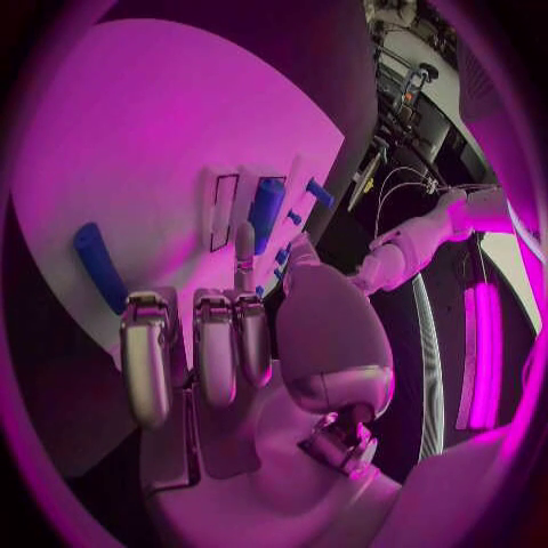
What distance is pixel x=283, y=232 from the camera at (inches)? 10.3 inches.
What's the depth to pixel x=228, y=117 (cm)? 7.8 centimetres.
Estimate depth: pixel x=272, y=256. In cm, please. 28.9 centimetres.
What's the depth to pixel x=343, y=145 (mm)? 263 millimetres.
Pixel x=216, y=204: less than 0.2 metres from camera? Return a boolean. True
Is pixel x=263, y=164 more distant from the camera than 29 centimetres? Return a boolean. False
